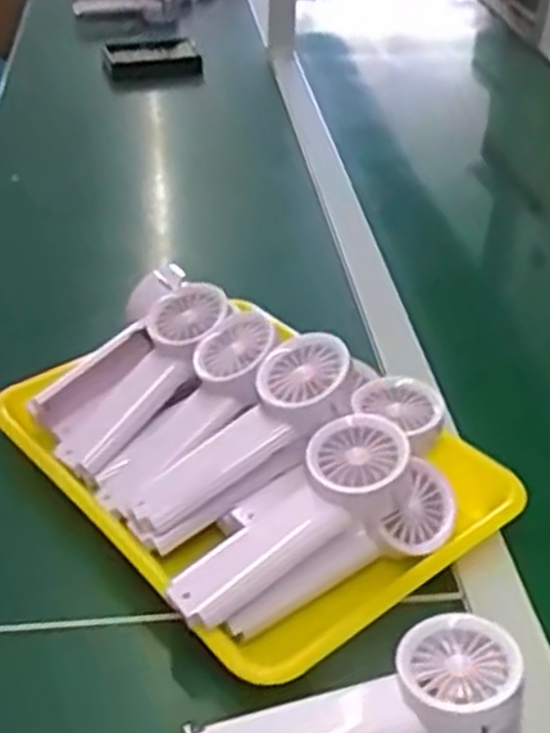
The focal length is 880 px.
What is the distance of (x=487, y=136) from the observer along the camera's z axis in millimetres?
1908

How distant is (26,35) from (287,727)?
1.26 m

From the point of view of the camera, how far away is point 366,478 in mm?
542

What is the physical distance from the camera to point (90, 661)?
533 millimetres

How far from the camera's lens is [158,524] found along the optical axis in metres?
0.57

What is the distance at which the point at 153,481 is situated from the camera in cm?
59.2

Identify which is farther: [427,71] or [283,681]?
[427,71]

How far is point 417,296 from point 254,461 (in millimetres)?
1485

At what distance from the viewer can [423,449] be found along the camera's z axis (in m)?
0.61

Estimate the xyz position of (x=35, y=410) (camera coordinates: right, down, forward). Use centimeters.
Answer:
(-18.2, 3.4, 66.6)

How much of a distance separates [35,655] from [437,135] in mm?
1547

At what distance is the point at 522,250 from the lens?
1918mm

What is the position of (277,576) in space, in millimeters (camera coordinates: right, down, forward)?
(2, 127, 526)

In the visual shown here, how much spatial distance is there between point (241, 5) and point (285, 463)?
152.0 centimetres

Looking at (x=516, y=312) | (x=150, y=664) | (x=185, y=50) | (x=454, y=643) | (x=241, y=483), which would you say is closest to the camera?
(x=454, y=643)

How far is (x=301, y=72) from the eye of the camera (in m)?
1.48

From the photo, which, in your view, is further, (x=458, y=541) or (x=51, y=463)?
(x=51, y=463)

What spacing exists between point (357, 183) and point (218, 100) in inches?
16.43

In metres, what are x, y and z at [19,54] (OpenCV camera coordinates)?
(-0.394, -0.479, 1.389)

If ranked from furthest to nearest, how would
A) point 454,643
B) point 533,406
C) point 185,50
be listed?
point 185,50
point 533,406
point 454,643

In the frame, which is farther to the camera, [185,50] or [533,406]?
[185,50]

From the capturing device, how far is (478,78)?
1.82m

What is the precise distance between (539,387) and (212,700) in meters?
0.35
